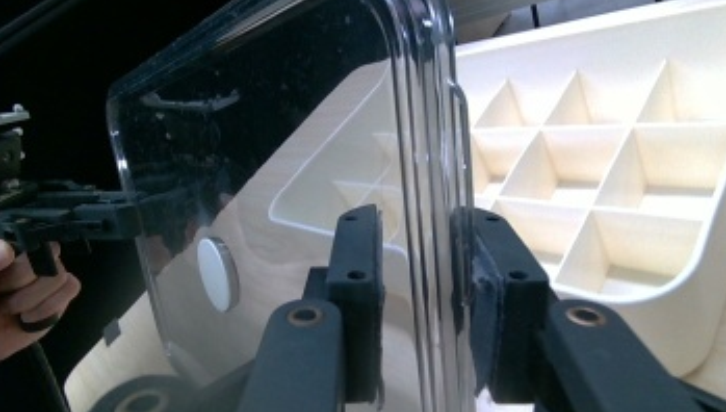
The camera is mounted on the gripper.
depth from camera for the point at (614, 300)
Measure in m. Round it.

0.16 m

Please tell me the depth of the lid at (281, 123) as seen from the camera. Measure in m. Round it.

0.18 m

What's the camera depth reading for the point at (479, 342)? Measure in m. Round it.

0.08 m

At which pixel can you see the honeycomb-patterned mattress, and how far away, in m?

The camera can't see the honeycomb-patterned mattress from here.

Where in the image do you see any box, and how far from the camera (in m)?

(668, 175), 0.26 m

